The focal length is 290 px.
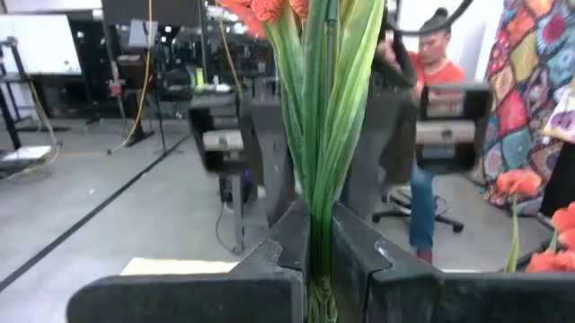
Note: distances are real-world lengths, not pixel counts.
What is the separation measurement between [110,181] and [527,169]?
12.527ft

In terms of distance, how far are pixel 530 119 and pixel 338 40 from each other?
2.872 m

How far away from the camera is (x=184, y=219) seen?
237.8 cm

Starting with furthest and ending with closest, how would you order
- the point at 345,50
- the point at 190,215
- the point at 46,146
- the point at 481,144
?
the point at 46,146
the point at 190,215
the point at 481,144
the point at 345,50

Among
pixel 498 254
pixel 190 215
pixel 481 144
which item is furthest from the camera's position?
pixel 190 215

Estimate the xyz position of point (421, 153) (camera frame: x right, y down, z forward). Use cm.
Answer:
(8.3, -0.7, 18.4)

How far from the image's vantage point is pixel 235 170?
0.698 ft

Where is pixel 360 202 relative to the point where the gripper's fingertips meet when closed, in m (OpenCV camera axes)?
(0.020, -0.003, 0.014)

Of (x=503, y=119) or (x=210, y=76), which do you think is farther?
(x=210, y=76)

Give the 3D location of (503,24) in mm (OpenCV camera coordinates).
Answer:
(1901, -1249, 2569)

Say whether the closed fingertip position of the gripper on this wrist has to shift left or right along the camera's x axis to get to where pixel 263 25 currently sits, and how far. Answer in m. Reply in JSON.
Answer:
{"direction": "left", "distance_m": 0.020}

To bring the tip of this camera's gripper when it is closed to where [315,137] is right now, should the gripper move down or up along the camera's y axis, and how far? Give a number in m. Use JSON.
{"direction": "up", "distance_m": 0.028}

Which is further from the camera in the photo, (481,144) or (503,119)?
(503,119)

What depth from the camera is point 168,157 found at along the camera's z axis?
11.995 ft

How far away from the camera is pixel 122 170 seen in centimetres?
325.7

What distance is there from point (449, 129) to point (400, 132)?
40mm

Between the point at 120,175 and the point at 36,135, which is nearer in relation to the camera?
the point at 120,175

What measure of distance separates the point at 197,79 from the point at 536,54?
12.104 feet

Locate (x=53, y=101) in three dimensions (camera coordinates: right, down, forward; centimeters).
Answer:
(-361.5, -95.5, 438.5)

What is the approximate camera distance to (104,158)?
360.0cm

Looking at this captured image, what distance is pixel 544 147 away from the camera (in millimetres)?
2113

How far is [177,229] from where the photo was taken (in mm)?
2242

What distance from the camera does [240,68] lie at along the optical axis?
420.4cm

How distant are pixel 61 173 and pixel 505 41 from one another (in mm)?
4651

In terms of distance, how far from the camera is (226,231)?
7.286ft

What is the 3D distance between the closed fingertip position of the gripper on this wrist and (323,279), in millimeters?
24

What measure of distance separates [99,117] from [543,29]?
216.14 inches
